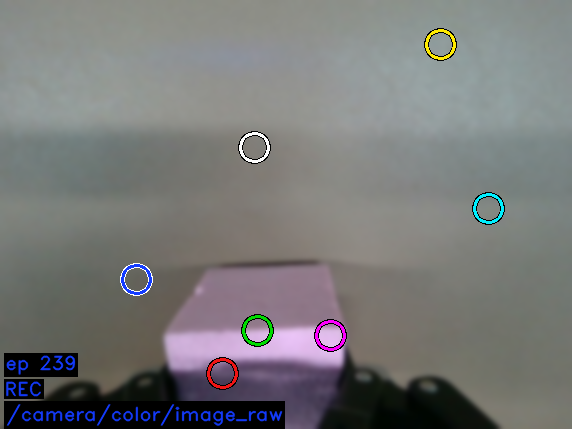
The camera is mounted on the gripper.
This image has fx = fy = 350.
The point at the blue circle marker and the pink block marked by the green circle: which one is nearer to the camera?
the pink block marked by the green circle

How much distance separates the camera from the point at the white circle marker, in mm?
roughly 160 mm

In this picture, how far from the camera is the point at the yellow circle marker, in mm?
roughly 150 mm

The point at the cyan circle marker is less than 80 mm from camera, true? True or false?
false

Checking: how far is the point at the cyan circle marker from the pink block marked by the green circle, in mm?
roughly 129 mm

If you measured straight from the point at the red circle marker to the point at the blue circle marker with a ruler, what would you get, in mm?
roughly 87 mm

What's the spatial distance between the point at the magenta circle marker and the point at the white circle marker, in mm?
roughly 91 mm

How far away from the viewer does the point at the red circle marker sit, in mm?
roughly 111 mm

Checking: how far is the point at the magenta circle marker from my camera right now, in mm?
roughly 109 mm

